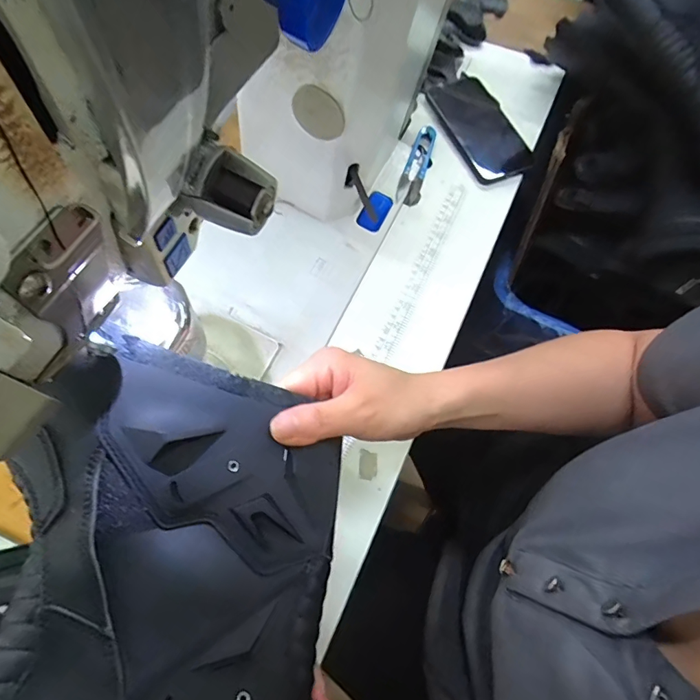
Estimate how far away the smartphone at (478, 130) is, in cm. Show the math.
Edges: (447, 83), (512, 177)
Actual size parallel to the image plane ≈ 14.6 cm
Apparent size = sqrt((512 - 447)^2 + (177 - 83)^2) = 114 px
Focal length ≈ 440 px
Depth = focal length * actual size / apparent size = 440 * 14.6 / 114 = 56.4 cm
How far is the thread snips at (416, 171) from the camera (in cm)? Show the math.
Edges: (430, 125), (404, 205)
Actual size parallel to the image plane ≈ 10.1 cm
Apparent size = sqrt((430 - 404)^2 + (205 - 125)^2) = 84 px
Depth = focal length * actual size / apparent size = 440 * 10.1 / 84 = 52.9 cm
